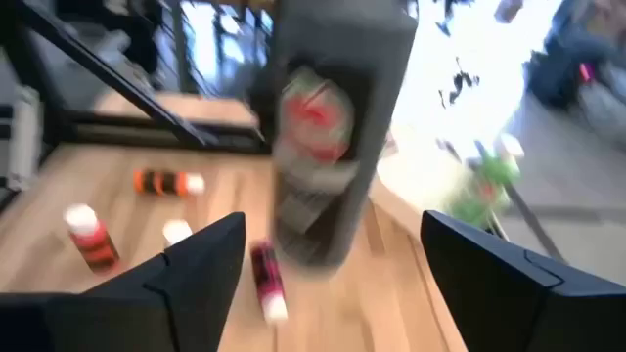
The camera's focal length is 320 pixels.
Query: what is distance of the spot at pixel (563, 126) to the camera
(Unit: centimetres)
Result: ~265.3 centimetres
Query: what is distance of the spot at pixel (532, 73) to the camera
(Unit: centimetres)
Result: ~307.4 centimetres
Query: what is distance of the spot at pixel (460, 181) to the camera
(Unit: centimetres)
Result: ~53.5 centimetres
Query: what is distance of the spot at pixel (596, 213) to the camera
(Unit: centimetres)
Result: ~189.3 centimetres
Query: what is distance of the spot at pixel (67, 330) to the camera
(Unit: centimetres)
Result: ~3.7 centimetres
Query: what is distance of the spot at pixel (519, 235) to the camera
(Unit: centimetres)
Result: ~168.0 centimetres
